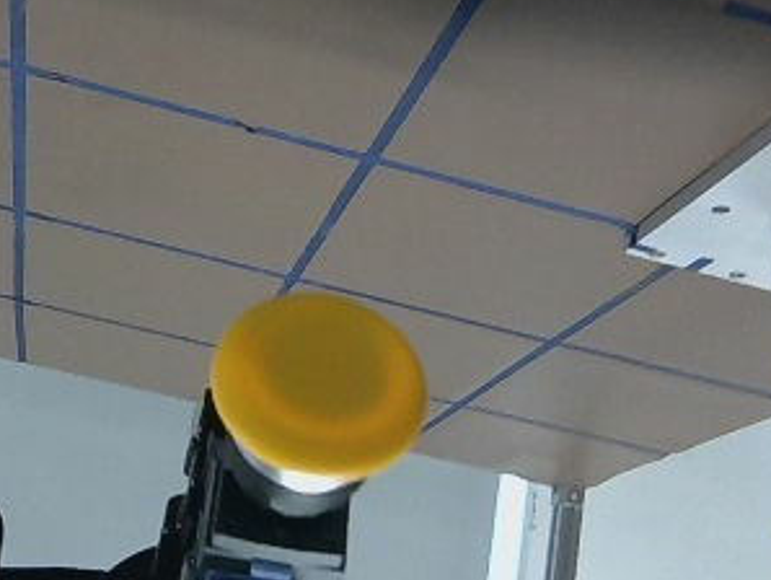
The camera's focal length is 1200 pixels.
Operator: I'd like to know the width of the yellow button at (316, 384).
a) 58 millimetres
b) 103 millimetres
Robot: a)
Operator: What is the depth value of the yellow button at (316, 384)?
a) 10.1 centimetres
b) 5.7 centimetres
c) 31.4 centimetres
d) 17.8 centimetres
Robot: c)
